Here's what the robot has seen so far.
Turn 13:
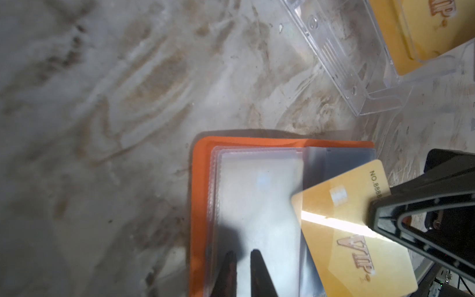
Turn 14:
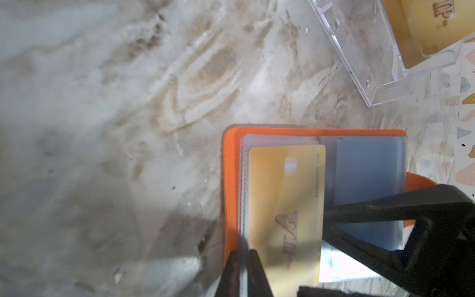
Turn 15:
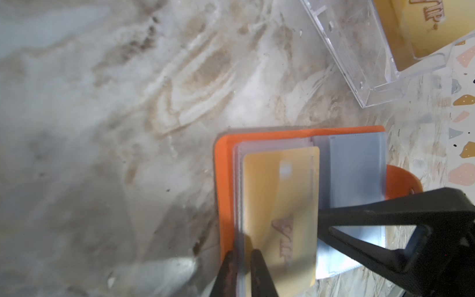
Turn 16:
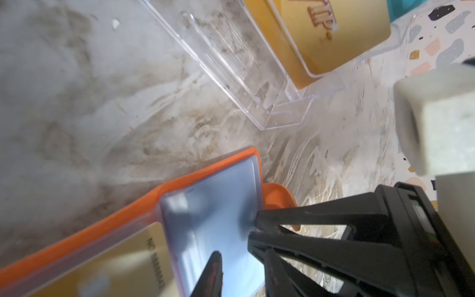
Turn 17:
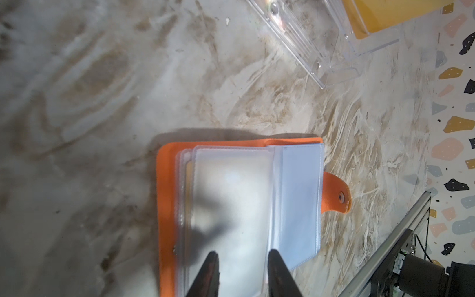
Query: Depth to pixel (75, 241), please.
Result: 83 millimeters
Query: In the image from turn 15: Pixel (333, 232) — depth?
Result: 125 millimeters
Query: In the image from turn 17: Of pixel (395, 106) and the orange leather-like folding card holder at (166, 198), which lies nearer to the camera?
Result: the orange leather-like folding card holder at (166, 198)
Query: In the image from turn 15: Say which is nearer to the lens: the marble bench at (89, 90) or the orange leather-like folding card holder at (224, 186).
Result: the marble bench
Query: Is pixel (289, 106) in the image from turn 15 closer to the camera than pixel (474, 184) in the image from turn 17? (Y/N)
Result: Y
